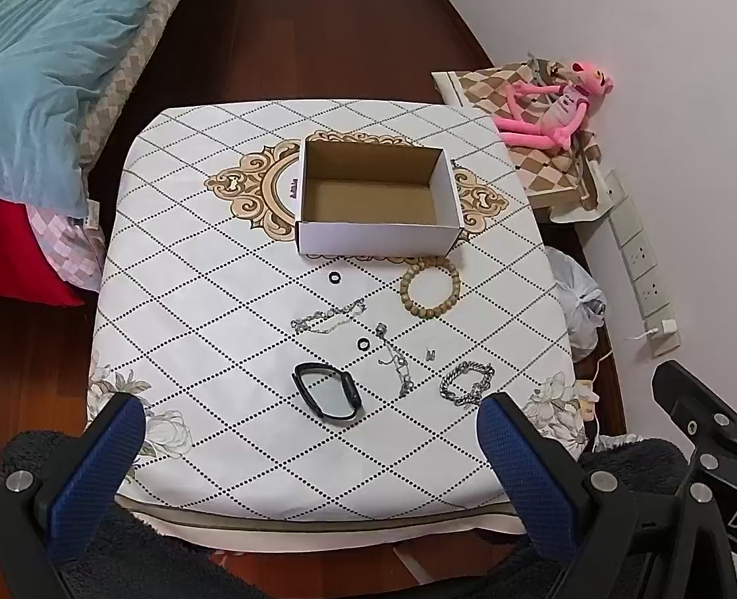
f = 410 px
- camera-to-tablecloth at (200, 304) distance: 0.417 metres
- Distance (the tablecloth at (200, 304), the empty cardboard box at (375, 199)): 0.250 metres
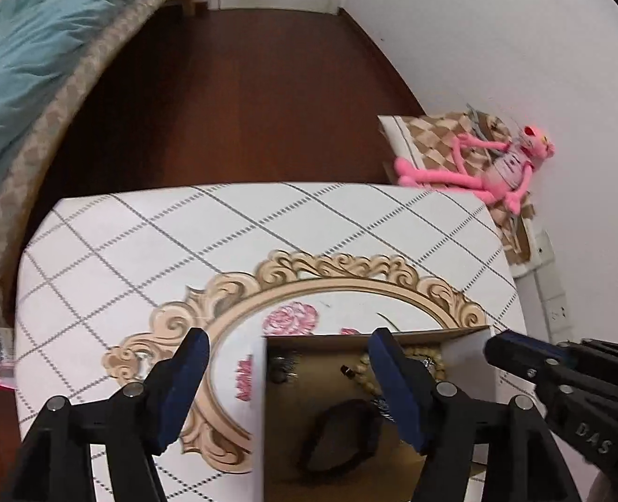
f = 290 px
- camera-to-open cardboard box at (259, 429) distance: 0.132 metres
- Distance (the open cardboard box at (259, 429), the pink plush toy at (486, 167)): 0.827 metres
